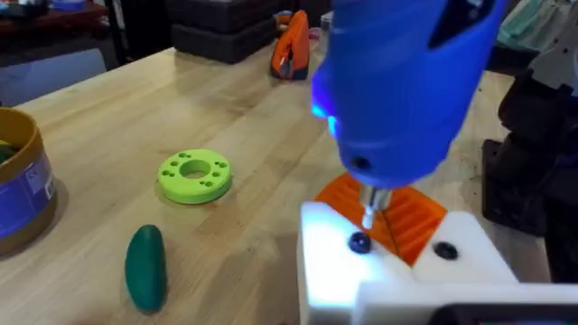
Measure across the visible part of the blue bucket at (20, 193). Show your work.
Real size ≈ 12.8 cm
Edges: (29, 116), (29, 243)
Size in pixels = 243 - 116 = 127 px
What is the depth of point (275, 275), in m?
0.323
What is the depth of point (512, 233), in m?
0.396
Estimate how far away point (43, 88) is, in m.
1.327
